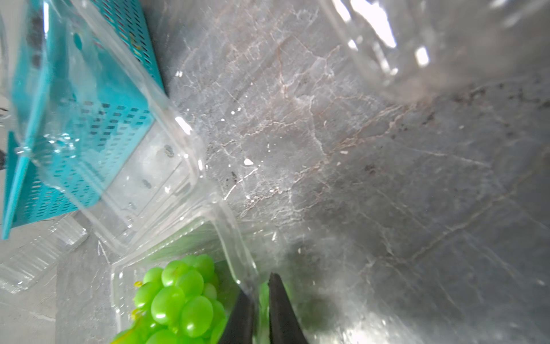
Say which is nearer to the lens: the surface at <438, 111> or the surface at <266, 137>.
The surface at <438, 111> and the surface at <266, 137> differ in depth, and the closer of them is the surface at <438, 111>.
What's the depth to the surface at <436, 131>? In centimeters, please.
In camera coordinates, the surface at <436, 131> has a depth of 9.7 cm.
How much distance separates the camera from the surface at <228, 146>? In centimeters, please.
Seen from the camera, the surface at <228, 146> lies at a depth of 17.8 cm.
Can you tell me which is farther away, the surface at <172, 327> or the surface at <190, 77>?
Of the surface at <172, 327> and the surface at <190, 77>, the one sitting further away is the surface at <190, 77>.
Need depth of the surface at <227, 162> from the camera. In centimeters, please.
From the viewpoint of this photo, the surface at <227, 162> is 17.8 cm away.
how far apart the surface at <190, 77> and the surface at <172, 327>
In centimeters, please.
The distance separating the surface at <190, 77> and the surface at <172, 327> is roughly 21.4 cm.
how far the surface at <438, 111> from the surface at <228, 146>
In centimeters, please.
The straight-line distance between the surface at <438, 111> and the surface at <228, 146> is 14.6 cm.
